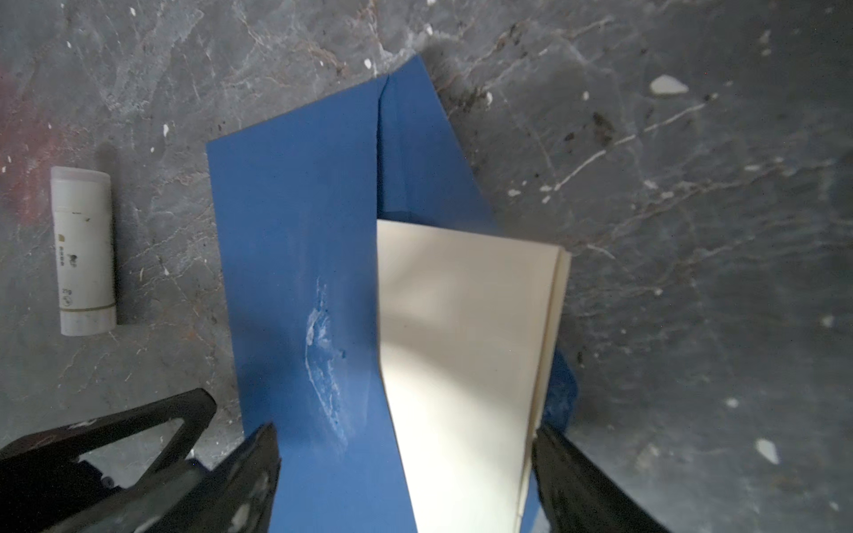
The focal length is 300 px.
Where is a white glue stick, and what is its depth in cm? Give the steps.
Location: (81, 200)
Edges: (80, 169), (87, 334)
Apparent size = √((87 − 80)² + (334 − 169)²) = 165 px
Physical size ≈ 9.6 cm
Distance from the camera = focal length × physical size / apparent size = 300 × 9.6 / 165 = 17.5 cm
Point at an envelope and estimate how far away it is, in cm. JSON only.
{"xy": [360, 158], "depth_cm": 12.8}
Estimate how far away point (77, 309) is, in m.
0.184
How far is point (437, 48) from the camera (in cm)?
11.4
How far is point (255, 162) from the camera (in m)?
0.150
